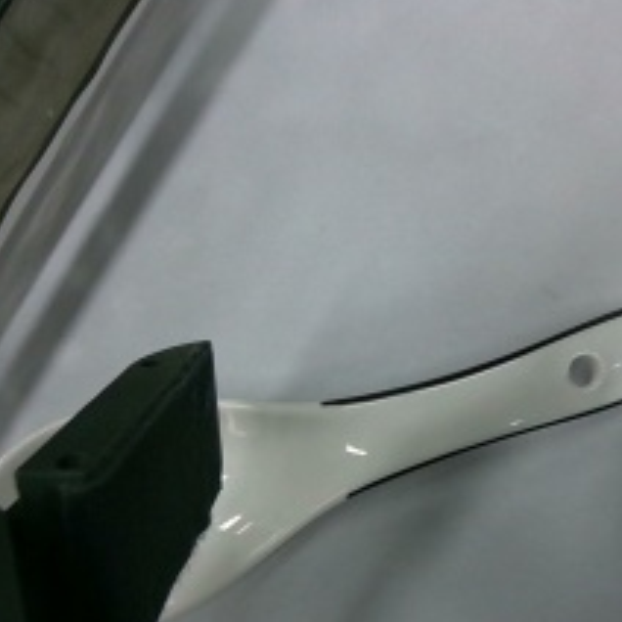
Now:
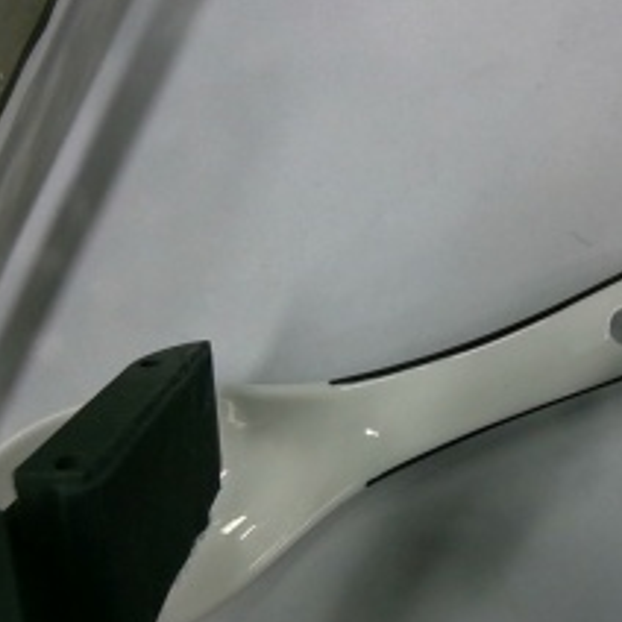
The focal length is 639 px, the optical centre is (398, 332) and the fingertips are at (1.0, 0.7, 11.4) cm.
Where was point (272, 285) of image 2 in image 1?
[276, 314]
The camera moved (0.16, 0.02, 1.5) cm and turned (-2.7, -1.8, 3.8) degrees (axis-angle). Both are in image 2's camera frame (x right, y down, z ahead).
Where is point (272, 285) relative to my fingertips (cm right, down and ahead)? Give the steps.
In image 1: (276, 314)
Lens distortion: small
Without the rotation = (276, 314) rotated by (2.7, 1.8, -3.8) degrees = (295, 291)
Shift in x = 295 - 272 = 23 px
Pixels from centre = 295 - 398 = -103 px
Depth = (focal length × move right - pixels from centre × move ahead) / shift = (639 × 0.16 - (-103) × 1.5) / 23 = (102.24 - (-154.5)) / 23 = 256.74 / 23 = 11.2 cm
Right of the camera = (x - centre x) × depth / focal length = (272 - 398) × 11.2 / 639 = -2.2 cm
Down from the camera = (y - centre y) × depth / focal length = (285 - 332) × 11.2 / 639 = -0.8 cm
From the fingertips = (right, down, depth) - fingertips = (-2.2, -0.8, 11.2) - (1.0, 0.7, 11.4) = (-3.2, -1.5, -0.2) cm
Between the fingers? maybe
